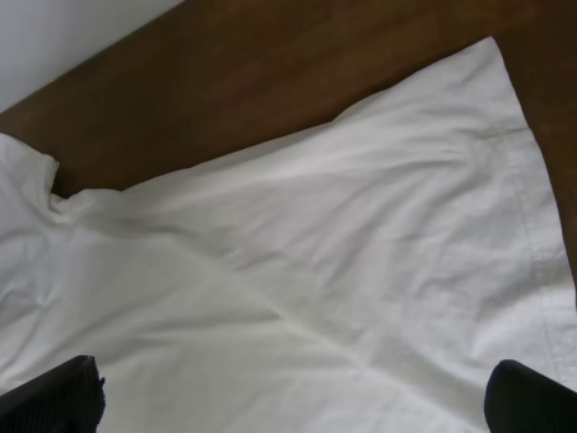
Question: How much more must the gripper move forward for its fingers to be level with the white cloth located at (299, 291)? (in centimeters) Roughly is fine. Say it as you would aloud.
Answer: twenty-one centimetres

